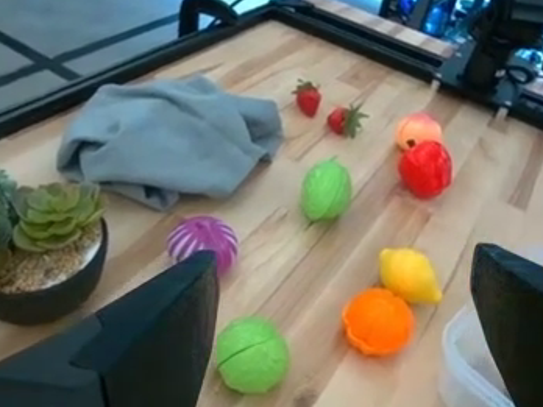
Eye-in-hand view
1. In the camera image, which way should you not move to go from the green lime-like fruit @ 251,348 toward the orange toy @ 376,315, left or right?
Left
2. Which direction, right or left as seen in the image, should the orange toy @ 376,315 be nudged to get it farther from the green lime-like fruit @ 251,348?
Right
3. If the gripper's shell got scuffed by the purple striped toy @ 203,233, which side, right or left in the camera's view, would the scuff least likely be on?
Right
